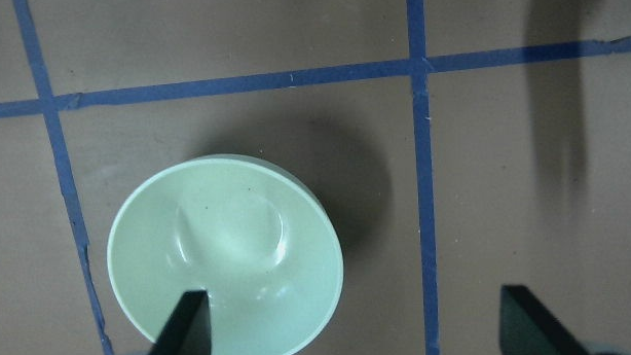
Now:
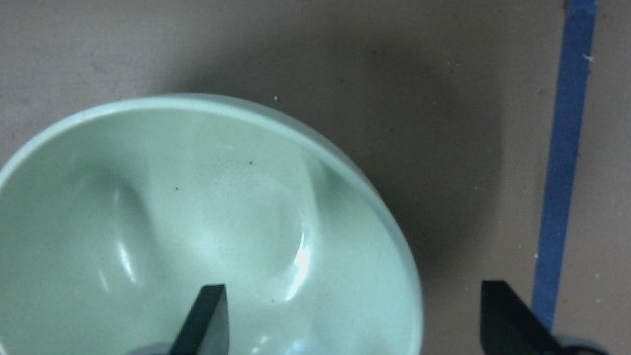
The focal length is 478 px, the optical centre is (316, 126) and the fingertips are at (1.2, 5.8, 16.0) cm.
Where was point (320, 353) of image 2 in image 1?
[294, 295]
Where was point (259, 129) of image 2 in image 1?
[253, 170]
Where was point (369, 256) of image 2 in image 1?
[316, 235]
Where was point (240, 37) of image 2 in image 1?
[239, 119]
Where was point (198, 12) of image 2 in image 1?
[215, 107]
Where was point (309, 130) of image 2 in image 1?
[281, 168]
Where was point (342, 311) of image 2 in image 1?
[305, 269]
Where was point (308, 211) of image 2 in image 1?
[284, 214]
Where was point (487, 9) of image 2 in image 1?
[371, 96]
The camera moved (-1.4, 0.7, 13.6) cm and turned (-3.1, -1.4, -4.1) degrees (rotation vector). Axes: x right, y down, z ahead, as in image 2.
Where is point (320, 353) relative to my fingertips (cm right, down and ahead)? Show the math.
Same point in image 1: (294, 295)
Lens distortion: small
Without the rotation = (294, 295) rotated by (3.1, 1.4, 4.1) degrees = (295, 265)
Shift in y = 265 - 353 = -88 px
Pixels from centre = 265 - 126 = 139 px
Depth = (focal length · move down - pixels from centre · move ahead) / shift = (478 · 0.7 - 139 · 13.6) / (-88) = (334.6 - 1890.4) / (-88) = -1555.8 / (-88) = 17.7 cm
Right of the camera = (x - centre x) · depth / focal length = (320 - 316) · 17.7 / 478 = 0.1 cm
Down from the camera = (y - centre y) · depth / focal length = (353 - 126) · 17.7 / 478 = 8.4 cm
From the fingertips = (right, down, depth) - fingertips = (0.1, 8.4, 17.7) - (1.2, 5.8, 16.0) = (-1.1, 2.6, 1.7) cm
Would the fingertips close on that exact spot? no
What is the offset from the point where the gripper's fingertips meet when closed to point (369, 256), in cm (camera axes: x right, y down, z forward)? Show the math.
Same point in image 1: (316, 235)
Lens distortion: small
Without the rotation = (316, 235) rotated by (3.1, 1.4, 4.1) degrees = (321, 208)
Shift in x = 321 - 369 = -48 px
Pixels from centre = 321 - 316 = 5 px
Depth = (focal length · move right - pixels from centre · move ahead) / shift = (478 · (-1.4) - 5 · 13.6) / (-48) = (-669.2 - 68) / (-48) = -737.2 / (-48) = 15.4 cm
Right of the camera = (x - centre x) · depth / focal length = (369 - 316) · 15.4 / 478 = 1.7 cm
Down from the camera = (y - centre y) · depth / focal length = (256 - 126) · 15.4 / 478 = 4.2 cm
From the fingertips = (right, down, depth) - fingertips = (1.7, 4.2, 15.4) - (1.2, 5.8, 16.0) = (0.5, -1.6, -0.6) cm
Would the fingertips close on that exact spot? maybe
